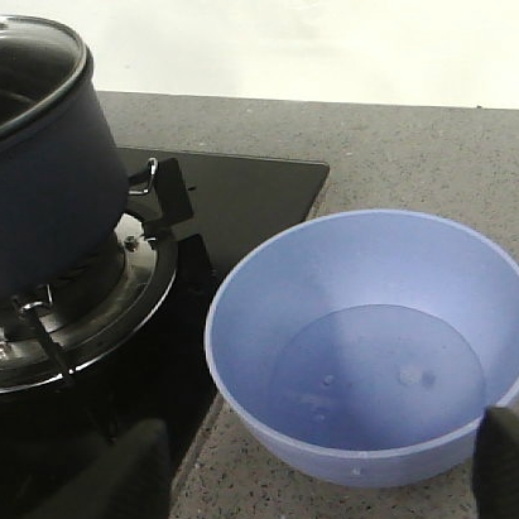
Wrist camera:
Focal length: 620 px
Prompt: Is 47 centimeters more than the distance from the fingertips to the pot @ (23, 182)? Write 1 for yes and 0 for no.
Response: 1

